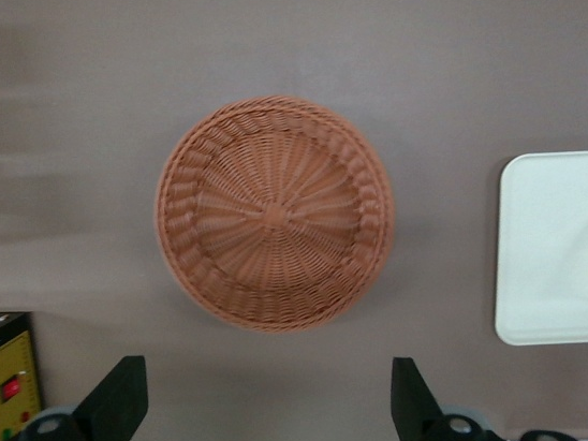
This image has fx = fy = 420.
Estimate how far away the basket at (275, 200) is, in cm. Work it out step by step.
Real span ≈ 28.8 cm
Edge pixels: (157, 214), (393, 214)
Apparent span = 393 - 157 = 236 px
Distance = focal length · real span / apparent span = 420 · 28.8 / 236 = 51.3 cm
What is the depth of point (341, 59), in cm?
52.6
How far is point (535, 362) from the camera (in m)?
0.599
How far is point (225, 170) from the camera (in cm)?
54.4
